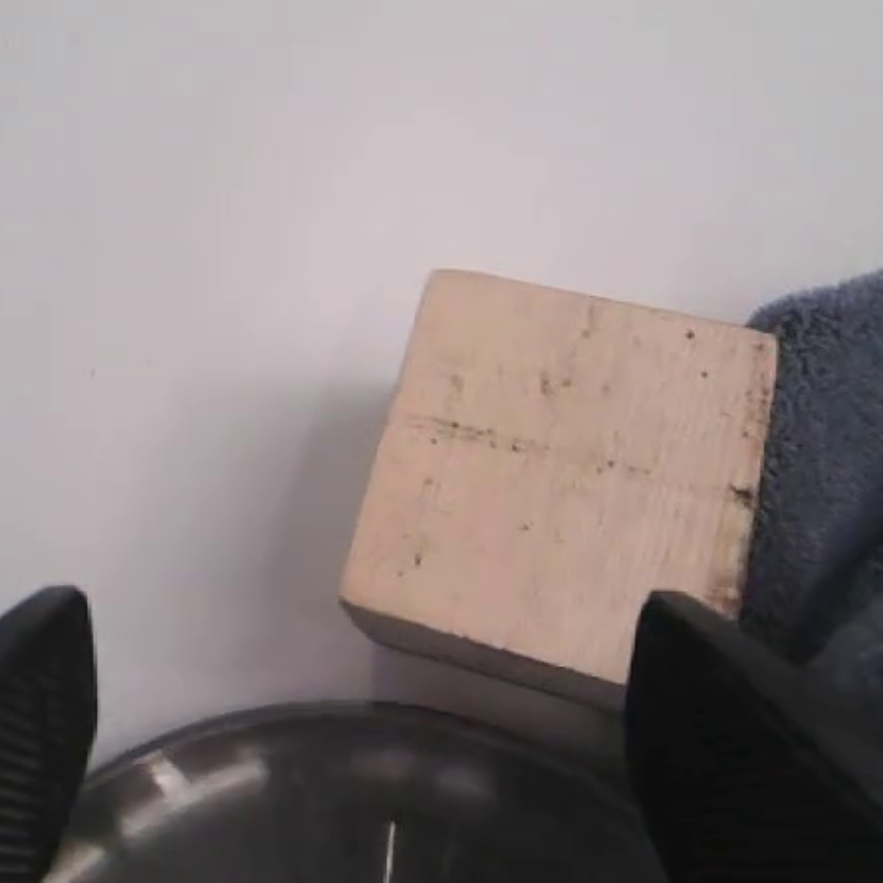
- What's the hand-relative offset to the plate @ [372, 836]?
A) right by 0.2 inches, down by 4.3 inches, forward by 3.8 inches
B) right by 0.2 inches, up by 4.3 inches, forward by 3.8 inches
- A) right by 0.2 inches, down by 4.3 inches, forward by 3.8 inches
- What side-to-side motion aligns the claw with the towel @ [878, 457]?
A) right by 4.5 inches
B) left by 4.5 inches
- A) right by 4.5 inches
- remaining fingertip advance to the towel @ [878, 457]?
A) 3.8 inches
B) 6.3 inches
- A) 3.8 inches
